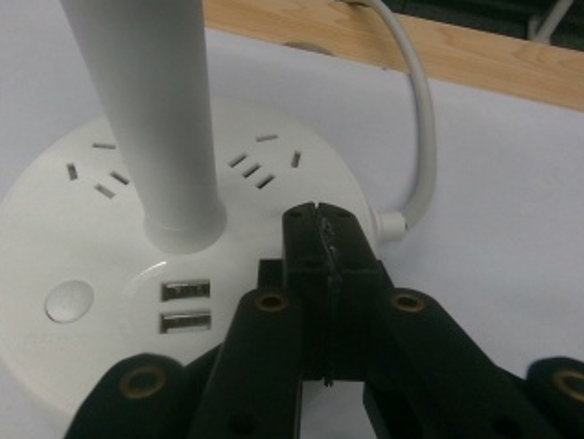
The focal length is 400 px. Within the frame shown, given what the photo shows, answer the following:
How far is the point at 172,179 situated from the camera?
0.302 ft

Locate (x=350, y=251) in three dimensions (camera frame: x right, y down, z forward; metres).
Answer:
(0.012, 0.007, 0.083)

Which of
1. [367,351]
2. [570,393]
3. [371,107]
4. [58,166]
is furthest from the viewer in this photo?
[371,107]

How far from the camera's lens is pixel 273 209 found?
125 millimetres

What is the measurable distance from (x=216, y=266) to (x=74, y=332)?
3.9 centimetres

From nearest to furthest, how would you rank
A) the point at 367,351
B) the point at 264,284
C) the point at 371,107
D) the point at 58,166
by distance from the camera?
1. the point at 367,351
2. the point at 264,284
3. the point at 58,166
4. the point at 371,107

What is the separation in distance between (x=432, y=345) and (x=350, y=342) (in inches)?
0.75

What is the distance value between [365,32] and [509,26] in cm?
138.1

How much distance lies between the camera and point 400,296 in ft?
0.248

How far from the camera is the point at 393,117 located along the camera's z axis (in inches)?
7.70

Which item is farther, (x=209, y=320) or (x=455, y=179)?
(x=455, y=179)

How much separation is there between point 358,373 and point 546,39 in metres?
1.477

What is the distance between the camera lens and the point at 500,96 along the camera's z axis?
208mm

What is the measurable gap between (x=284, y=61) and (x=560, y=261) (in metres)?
0.158

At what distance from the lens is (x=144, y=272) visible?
0.109 meters

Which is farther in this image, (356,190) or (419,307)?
(356,190)

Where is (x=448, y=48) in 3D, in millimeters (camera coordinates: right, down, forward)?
(103, -112, 267)

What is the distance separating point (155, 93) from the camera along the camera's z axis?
0.236 ft

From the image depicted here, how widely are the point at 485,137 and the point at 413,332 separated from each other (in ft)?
0.513

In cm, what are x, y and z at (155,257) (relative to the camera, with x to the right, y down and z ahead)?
(-3.9, 1.1, 11.2)

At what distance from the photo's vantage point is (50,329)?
0.098m

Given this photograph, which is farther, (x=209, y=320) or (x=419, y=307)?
(x=209, y=320)

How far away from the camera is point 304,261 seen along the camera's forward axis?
0.263ft
